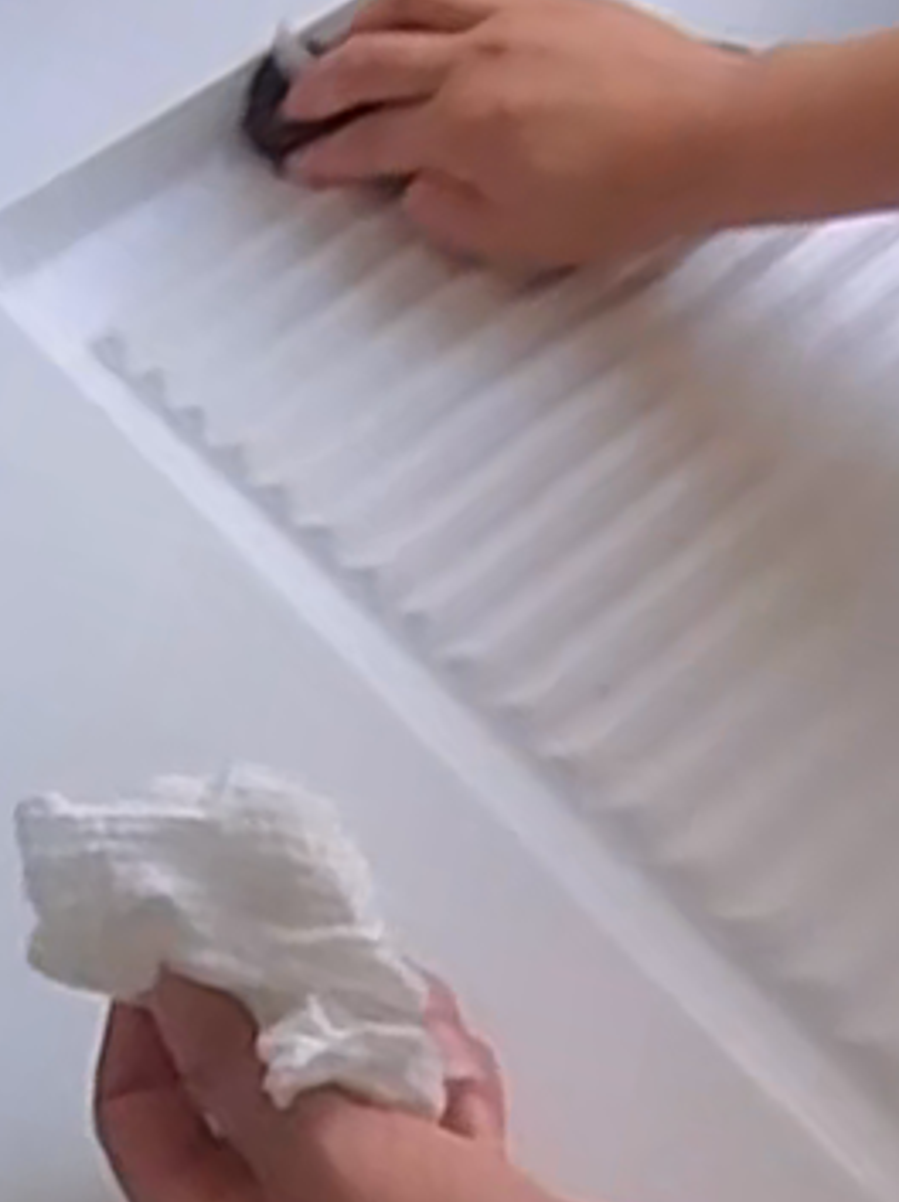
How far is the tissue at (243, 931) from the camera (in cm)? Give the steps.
Edge pixels: (30, 966), (411, 966)
Physical size ≈ 6.9 cm
Size in pixels = 411 − 30 = 381 px
Focal length ≈ 2020 px
Depth = focal length × physical size ÷ size in pixels = 2020 × 6.9 ÷ 381 = 36.6 cm
